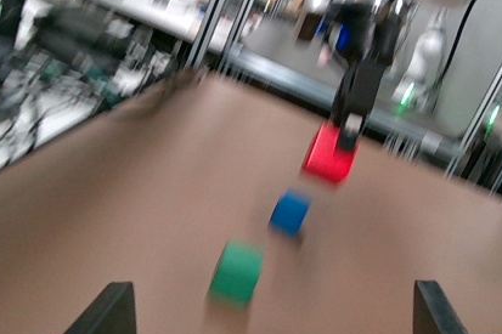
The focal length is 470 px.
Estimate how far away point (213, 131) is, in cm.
109.3
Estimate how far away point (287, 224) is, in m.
0.799
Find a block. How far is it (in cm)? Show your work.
Pixel: (237, 271)
Edges: (227, 301), (247, 244)
Apparent span = sqrt((247 - 227)^2 + (301 - 244)^2) = 60 px
Real span: about 7.8 cm
Distance from the camera = focal length * real span / apparent span = 470 * 7.8 / 60 = 61.1 cm
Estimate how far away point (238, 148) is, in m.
1.060
